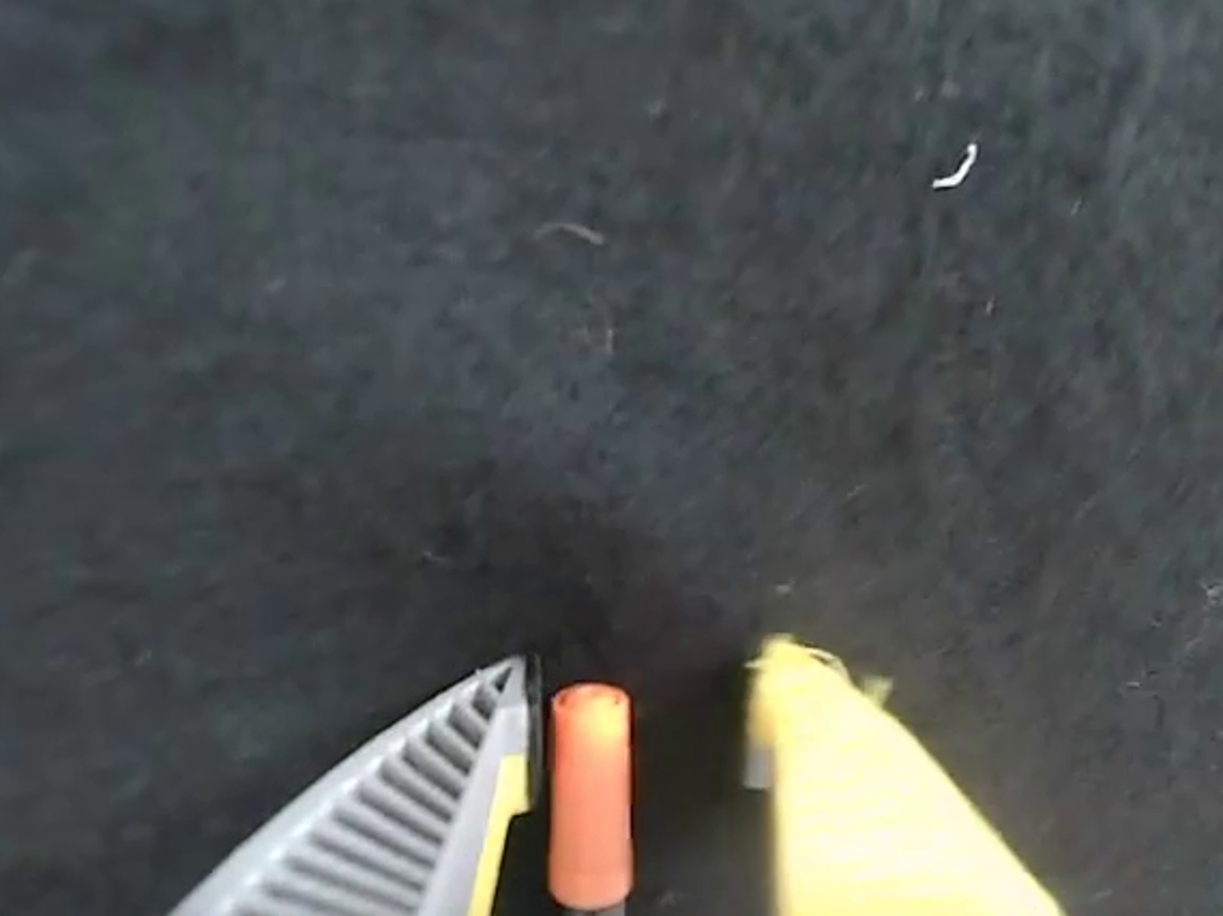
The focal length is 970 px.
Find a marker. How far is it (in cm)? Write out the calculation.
Location: (588, 829)
Edges: (550, 847), (631, 847)
Apparent size = 631 - 550 = 81 px
True size ≈ 1.0 cm
Distance from the camera = focal length · true size / apparent size = 970 · 1.0 / 81 = 12.0 cm
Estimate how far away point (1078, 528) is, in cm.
17.1
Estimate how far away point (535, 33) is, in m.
0.12
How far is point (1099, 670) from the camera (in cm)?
18.2
